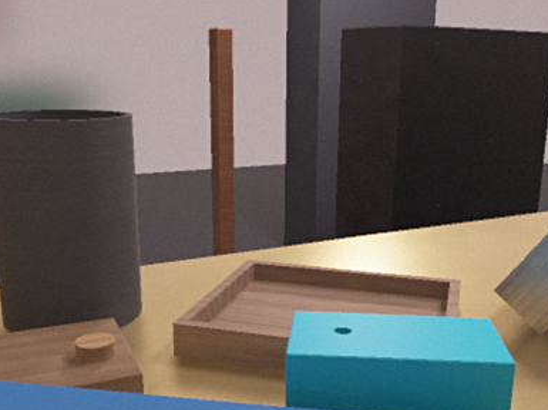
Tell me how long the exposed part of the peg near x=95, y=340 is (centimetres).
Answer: 0.7
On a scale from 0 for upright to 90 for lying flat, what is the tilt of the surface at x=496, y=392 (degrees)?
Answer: 0
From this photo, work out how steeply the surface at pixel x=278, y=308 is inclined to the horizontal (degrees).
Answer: 0
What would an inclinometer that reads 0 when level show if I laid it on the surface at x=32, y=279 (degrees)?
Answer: 90
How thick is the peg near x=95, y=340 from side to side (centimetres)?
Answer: 1.7
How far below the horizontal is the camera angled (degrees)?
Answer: 12
